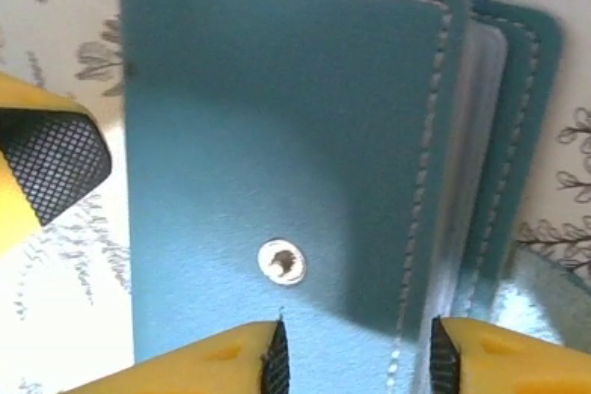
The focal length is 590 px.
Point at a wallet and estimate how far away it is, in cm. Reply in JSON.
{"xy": [333, 120], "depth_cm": 9.0}
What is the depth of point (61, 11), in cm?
14.8
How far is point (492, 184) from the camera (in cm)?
9.8
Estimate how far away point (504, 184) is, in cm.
9.7
